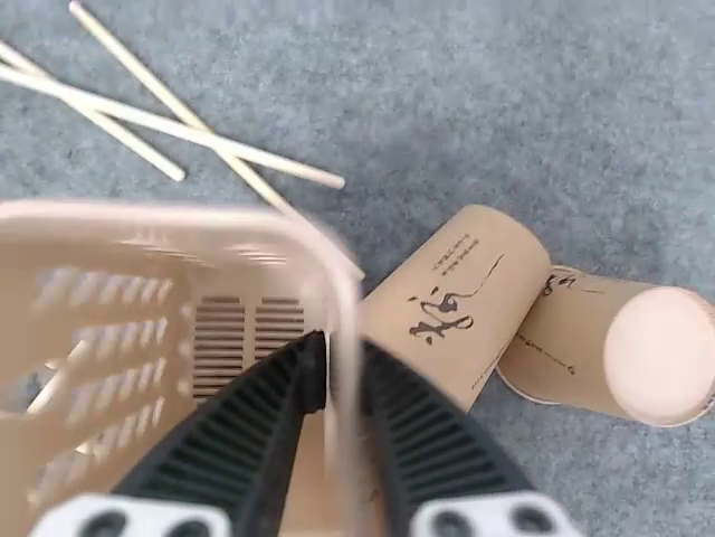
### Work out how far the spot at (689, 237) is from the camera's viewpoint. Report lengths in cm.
29.6 cm

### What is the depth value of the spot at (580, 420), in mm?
280 mm

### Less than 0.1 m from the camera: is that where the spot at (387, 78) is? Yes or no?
No

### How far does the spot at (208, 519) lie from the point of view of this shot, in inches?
2.9 in

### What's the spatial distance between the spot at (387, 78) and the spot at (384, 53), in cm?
1.5 cm

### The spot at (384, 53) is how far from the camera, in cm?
29.4 cm

